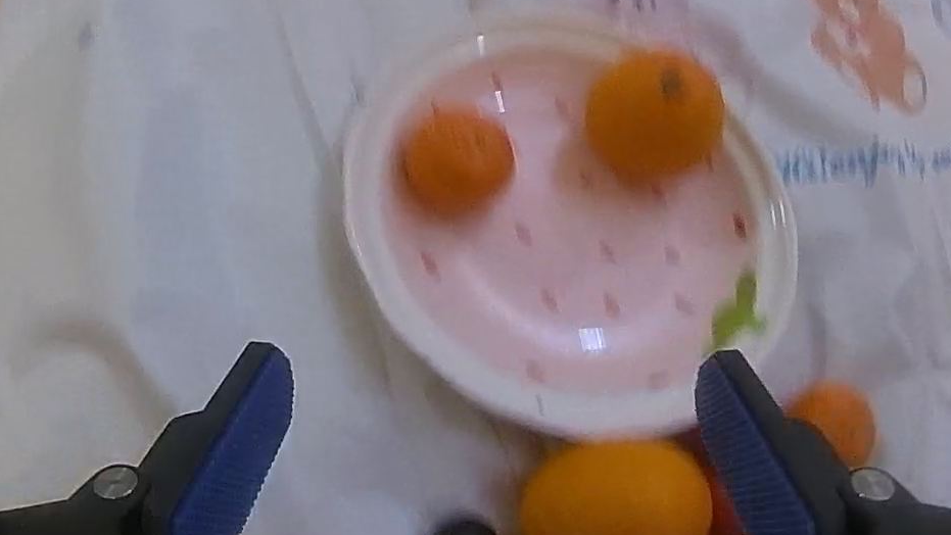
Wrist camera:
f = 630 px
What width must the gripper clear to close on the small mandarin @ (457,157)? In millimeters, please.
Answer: About 47 mm
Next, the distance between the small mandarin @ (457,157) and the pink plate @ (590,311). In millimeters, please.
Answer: About 84 mm
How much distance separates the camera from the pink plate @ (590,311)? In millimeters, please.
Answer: About 254 mm
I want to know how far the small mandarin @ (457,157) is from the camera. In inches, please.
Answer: About 9.4 in
